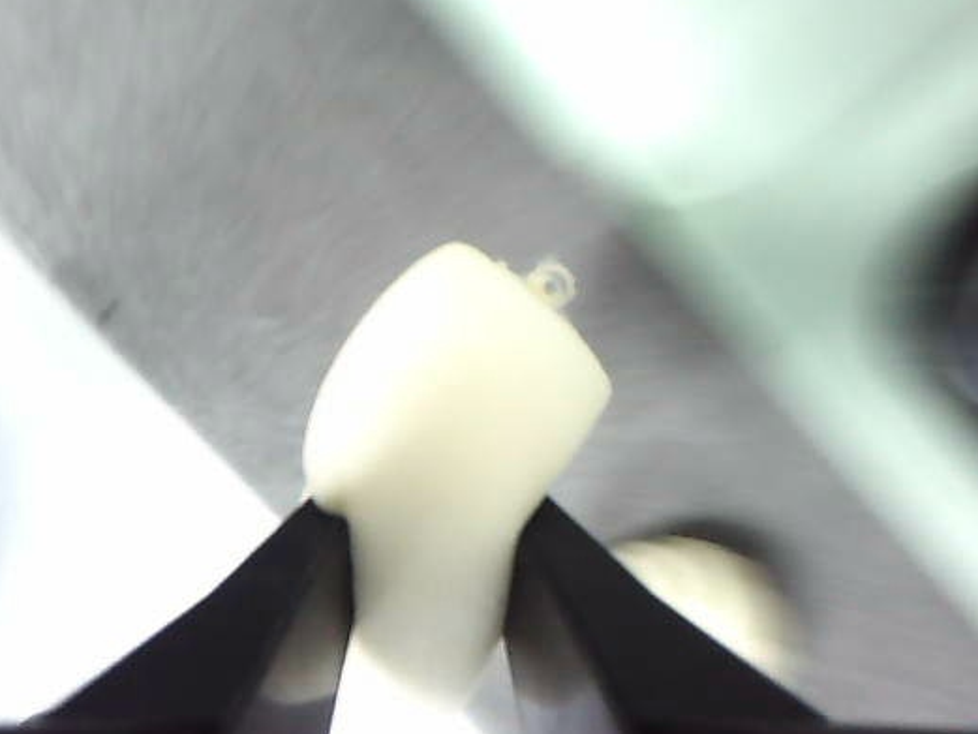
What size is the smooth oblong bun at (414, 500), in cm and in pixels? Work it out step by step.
Real span ≈ 5.0 cm
Endpoints: (355, 628), (518, 277)
Span in the image = √((518 − 355)² + (628 − 277)²) = 387 px
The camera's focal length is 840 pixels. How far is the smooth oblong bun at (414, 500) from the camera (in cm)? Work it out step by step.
Distance from the camera = focal length × real span ÷ span in the image = 840 × 5.0 ÷ 387 = 10.9 cm
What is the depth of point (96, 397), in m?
0.270
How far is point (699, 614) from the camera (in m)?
0.204
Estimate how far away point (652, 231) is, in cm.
21.7
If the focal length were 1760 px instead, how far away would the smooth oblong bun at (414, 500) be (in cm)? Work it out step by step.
Distance from the camera = focal length × real span ÷ span in the image = 1760 × 5.0 ÷ 387 = 22.7 cm
